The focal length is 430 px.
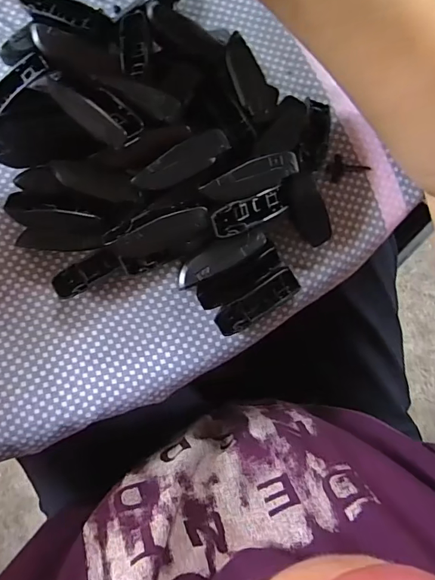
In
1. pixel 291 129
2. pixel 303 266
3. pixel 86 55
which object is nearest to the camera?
pixel 86 55

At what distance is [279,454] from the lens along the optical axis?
302mm

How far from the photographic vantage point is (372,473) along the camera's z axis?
0.261 m

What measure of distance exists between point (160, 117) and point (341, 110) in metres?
0.135

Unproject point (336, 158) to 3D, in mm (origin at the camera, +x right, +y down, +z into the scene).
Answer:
(76, -86, 276)

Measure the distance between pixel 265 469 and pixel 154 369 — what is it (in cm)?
10.2

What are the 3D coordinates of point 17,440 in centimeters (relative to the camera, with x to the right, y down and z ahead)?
(-11.8, 8.7, 25.5)

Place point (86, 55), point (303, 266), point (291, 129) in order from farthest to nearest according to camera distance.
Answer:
point (303, 266) → point (291, 129) → point (86, 55)

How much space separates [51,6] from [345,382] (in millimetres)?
428

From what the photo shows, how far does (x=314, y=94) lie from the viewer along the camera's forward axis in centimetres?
27.7

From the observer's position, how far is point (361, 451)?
279 millimetres

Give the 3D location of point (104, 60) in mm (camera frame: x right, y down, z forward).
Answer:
(-63, -128, 220)

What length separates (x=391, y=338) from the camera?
49.6 cm

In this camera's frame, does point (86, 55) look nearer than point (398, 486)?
Yes

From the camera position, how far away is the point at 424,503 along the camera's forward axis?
23.1 centimetres

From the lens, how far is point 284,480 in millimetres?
288

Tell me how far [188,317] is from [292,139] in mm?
123

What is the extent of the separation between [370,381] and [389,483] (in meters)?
0.240

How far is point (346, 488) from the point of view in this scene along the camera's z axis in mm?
252

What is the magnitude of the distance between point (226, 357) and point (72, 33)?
0.212m

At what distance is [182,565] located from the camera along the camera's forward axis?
23.6cm

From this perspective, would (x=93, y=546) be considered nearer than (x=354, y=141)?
Yes
